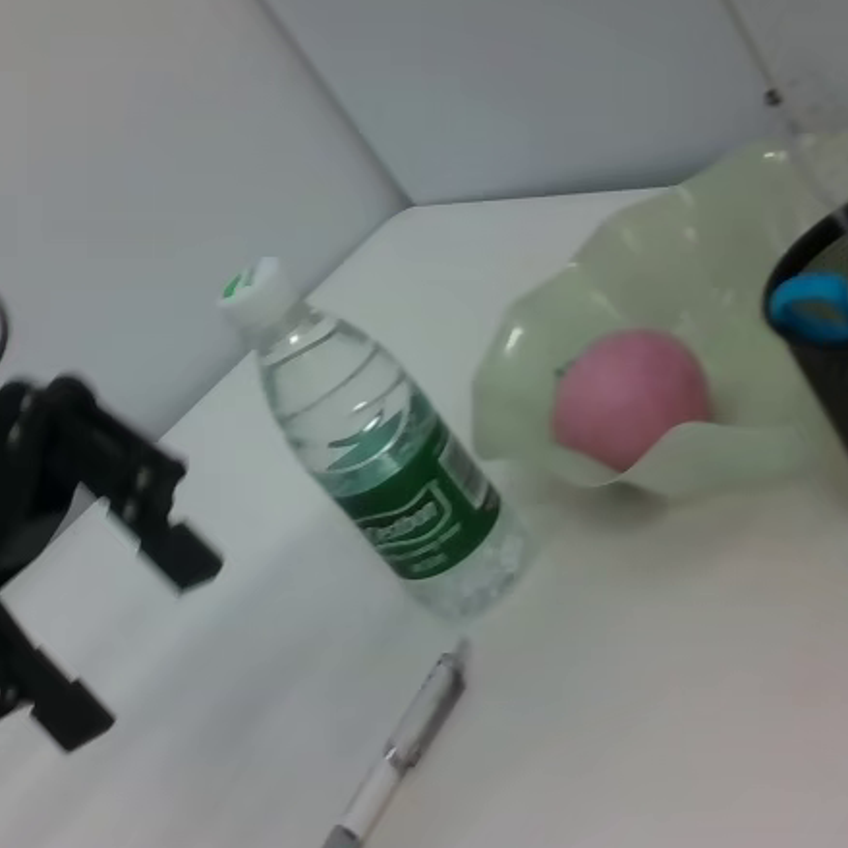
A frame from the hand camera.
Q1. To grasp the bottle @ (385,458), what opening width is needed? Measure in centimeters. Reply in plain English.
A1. The physical width of the bottle @ (385,458) comes out to 6.0 centimeters.

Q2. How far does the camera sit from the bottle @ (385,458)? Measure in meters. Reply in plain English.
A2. The z-distance from the camera to the bottle @ (385,458) is 0.479 meters.

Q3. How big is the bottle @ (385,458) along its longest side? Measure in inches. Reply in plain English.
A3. The longest side of the bottle @ (385,458) is approximately 7.1 inches.

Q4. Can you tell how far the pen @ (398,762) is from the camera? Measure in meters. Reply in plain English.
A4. The camera is separated from the pen @ (398,762) by 0.462 meters.

